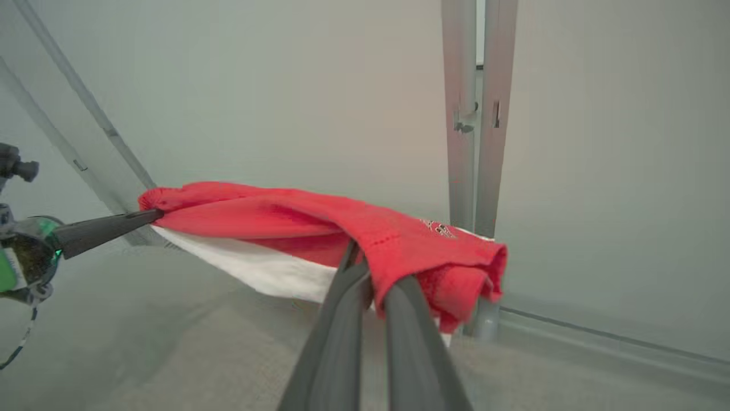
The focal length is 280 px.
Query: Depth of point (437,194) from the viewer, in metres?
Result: 0.430
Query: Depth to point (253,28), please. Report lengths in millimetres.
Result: 426
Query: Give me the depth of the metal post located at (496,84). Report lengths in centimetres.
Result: 33.8
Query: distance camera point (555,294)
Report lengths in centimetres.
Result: 42.3
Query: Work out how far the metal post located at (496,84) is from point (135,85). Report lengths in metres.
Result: 0.720
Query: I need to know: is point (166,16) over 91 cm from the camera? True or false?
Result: False.
